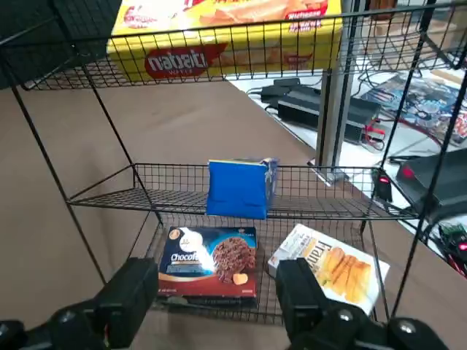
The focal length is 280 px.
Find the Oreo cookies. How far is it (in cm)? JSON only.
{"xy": [238, 189], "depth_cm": 26.4}
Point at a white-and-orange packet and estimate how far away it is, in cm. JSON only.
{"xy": [332, 268], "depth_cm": 42.9}
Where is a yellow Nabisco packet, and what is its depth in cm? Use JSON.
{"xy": [225, 43], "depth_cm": 22.4}
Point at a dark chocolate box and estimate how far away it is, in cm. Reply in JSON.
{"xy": [207, 264], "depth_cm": 44.8}
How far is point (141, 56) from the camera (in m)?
0.243
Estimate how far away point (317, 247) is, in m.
0.461
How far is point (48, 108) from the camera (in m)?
1.068
